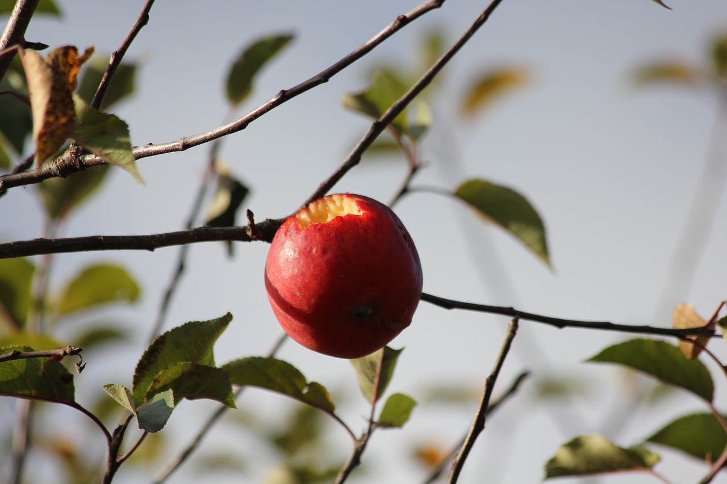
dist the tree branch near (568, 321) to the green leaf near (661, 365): 129 mm
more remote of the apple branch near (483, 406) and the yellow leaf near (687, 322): The yellow leaf
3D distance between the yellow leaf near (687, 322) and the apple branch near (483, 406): 126 mm
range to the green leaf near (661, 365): 533 mm
